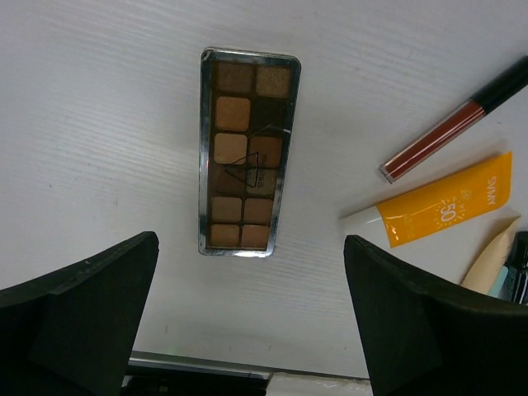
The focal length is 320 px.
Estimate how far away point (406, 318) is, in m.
0.09
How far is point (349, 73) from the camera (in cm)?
17.9
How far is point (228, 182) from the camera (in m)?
0.20
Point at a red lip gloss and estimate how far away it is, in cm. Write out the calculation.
Position in the image: (512, 80)
Edge pixels: (453, 112), (465, 129)
Apparent span = √((465 - 453)² + (129 - 112)²) = 21 px
Actual span ≈ 1.2 cm
Distance = focal length · actual span / apparent span = 320 · 1.2 / 21 = 18.3 cm
